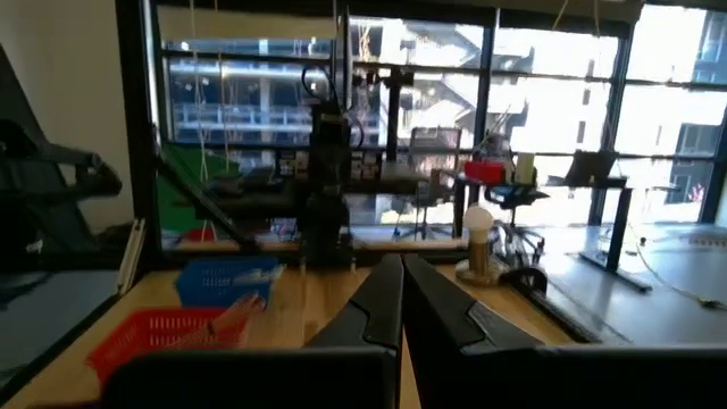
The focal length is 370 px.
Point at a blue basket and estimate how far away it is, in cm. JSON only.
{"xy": [210, 270], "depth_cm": 66.0}
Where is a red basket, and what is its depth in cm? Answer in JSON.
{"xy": [155, 328], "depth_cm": 49.1}
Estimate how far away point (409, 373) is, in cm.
47.5
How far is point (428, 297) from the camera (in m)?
0.08
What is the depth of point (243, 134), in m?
3.49
